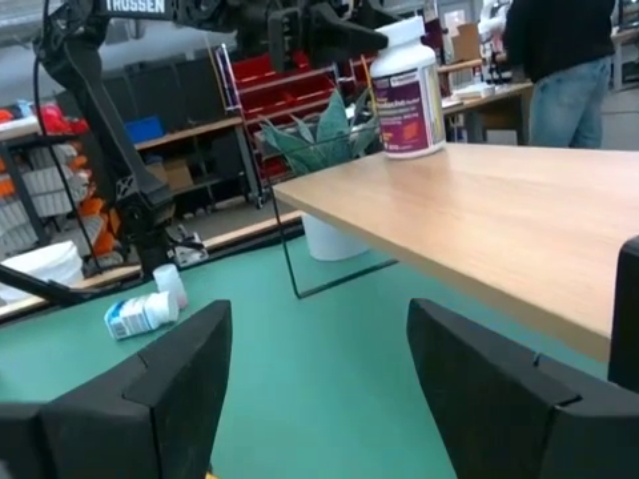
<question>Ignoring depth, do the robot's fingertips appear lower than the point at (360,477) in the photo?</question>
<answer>No.</answer>
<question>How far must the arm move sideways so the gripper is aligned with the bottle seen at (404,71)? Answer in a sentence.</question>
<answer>I'd say 10.8 cm right.</answer>
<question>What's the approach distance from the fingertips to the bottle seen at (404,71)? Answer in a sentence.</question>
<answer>The bottle seen at (404,71) is 33.8 cm ahead.</answer>
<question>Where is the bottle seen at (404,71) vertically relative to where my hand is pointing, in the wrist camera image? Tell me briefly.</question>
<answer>A correction of 6.4 cm up.</answer>
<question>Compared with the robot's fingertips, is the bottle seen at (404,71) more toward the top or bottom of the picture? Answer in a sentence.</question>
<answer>The bottle seen at (404,71) is closer to the top edge than the robot's fingertips.</answer>
